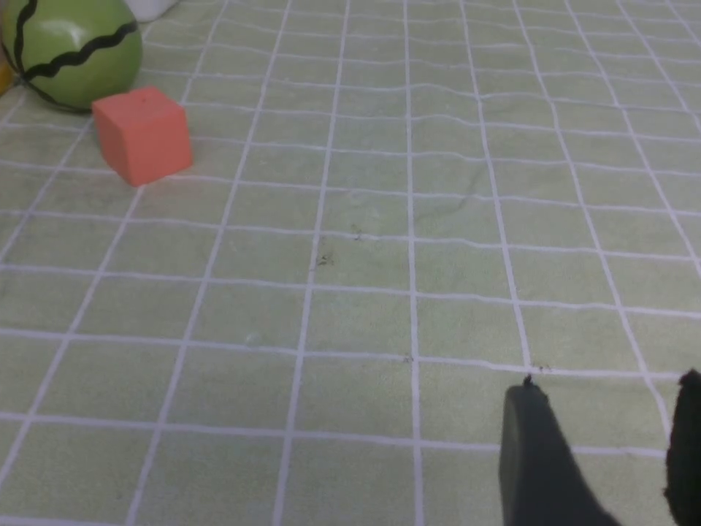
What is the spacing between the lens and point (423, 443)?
0.237 metres

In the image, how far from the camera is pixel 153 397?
25.1cm

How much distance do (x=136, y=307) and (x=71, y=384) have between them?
4.5 centimetres

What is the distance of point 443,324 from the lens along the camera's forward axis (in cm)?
28.0

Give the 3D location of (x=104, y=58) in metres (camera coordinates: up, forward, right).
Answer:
(0.116, 0.381, -0.140)

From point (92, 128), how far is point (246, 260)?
6.17 inches

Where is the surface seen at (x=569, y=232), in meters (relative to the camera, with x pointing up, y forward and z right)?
(0.015, 0.329, 0.109)

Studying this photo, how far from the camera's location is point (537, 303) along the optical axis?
291 mm

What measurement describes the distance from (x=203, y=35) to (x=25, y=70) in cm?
16.0

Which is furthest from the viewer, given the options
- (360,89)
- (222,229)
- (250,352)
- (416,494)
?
(360,89)

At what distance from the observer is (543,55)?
48.6 cm

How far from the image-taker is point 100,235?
32.2 cm

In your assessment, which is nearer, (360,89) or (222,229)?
(222,229)

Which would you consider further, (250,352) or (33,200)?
(33,200)

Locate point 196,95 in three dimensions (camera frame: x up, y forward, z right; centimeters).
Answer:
(10.9, 43.4, -10.0)

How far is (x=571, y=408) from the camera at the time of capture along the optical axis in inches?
9.80

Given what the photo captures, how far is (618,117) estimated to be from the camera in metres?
0.420

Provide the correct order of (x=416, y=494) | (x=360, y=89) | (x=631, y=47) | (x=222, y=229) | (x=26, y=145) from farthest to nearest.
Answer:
(x=631, y=47) > (x=360, y=89) > (x=26, y=145) > (x=222, y=229) > (x=416, y=494)

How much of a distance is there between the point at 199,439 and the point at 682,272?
228 millimetres

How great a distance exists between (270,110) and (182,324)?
18.6 cm

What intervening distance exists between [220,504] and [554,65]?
0.385 metres

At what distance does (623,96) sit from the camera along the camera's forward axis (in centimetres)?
44.2
